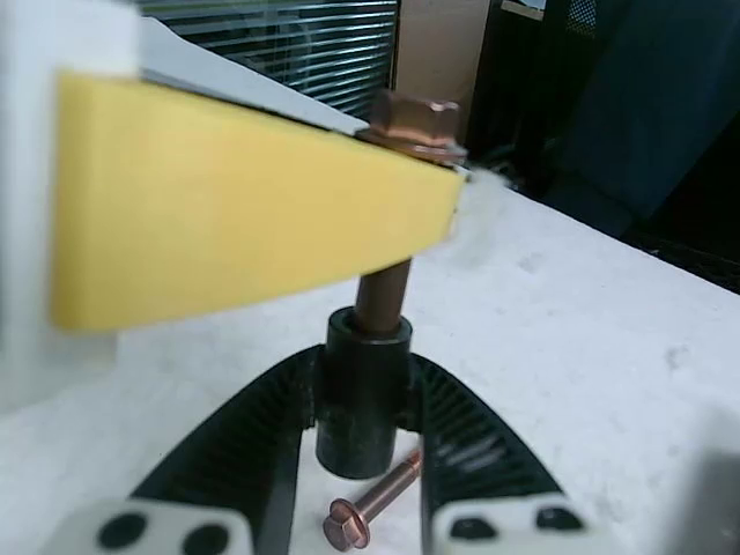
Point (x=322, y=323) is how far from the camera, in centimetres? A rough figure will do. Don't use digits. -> thirty centimetres
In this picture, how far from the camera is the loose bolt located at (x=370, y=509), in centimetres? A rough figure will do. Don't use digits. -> twenty-one centimetres
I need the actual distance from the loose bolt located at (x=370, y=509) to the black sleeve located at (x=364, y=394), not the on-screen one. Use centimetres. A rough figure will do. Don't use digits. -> eleven centimetres
